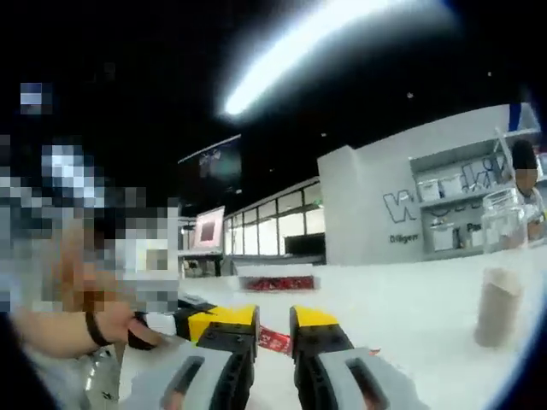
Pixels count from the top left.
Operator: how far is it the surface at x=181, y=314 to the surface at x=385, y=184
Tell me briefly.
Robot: 289 centimetres or so.
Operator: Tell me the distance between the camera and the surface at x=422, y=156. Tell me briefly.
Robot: Maybe 146 centimetres.
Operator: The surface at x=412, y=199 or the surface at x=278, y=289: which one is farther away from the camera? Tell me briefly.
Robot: The surface at x=412, y=199 is the farther one.
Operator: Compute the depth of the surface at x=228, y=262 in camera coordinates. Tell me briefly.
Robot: I'd say 471 centimetres.
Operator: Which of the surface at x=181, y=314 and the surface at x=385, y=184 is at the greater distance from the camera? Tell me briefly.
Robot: Looks like the surface at x=385, y=184.
